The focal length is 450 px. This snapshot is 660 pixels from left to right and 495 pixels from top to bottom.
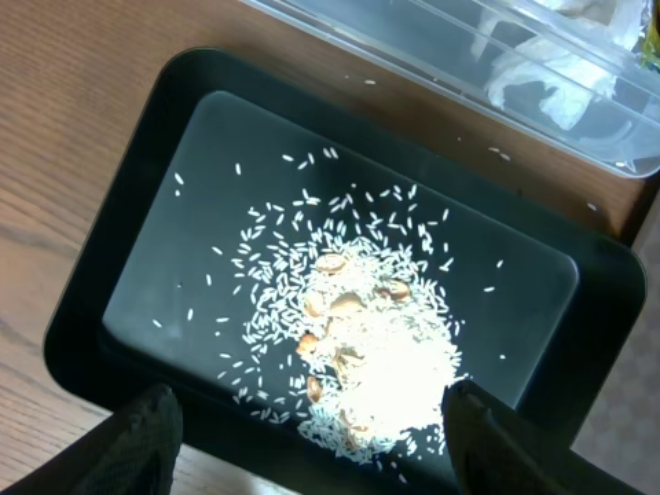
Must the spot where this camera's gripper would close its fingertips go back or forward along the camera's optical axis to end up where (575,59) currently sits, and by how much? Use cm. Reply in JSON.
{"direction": "forward", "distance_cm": 7.8}

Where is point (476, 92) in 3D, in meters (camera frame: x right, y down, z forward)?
(0.081, -0.086, 0.251)

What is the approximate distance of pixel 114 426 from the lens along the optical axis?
0.231 ft

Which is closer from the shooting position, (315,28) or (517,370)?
(315,28)

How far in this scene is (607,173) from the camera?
0.27m

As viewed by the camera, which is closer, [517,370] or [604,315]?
[604,315]

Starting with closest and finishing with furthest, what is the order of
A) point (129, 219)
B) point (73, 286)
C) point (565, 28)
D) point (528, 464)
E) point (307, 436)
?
point (528, 464) → point (565, 28) → point (73, 286) → point (129, 219) → point (307, 436)

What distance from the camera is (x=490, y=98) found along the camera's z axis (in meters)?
0.25

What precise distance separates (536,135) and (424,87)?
0.233ft

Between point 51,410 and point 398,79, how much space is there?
11.14 inches

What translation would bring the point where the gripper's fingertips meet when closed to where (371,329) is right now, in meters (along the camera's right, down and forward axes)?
(0.029, 0.013, 0.163)

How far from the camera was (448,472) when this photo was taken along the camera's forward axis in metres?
0.28

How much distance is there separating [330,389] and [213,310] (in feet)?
0.27

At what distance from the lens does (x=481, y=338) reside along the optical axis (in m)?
0.27

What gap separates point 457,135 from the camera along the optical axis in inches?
10.37

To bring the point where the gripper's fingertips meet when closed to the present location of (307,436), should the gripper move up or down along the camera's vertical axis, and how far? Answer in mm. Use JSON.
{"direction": "down", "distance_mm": 79}

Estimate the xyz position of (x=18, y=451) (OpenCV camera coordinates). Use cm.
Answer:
(-18.8, 12.3, 25.7)

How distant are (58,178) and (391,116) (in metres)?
0.20

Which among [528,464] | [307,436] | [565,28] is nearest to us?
[528,464]

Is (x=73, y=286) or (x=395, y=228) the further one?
(x=395, y=228)

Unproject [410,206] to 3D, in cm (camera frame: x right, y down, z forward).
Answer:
(4.6, -2.3, 26.2)

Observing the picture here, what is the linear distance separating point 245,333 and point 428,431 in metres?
0.12

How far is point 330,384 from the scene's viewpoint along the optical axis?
26.5cm

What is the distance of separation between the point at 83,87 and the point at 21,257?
105 mm

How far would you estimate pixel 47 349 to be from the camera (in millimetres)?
213

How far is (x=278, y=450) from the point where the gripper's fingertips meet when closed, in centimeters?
18.0

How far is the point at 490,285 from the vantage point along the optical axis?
268 millimetres
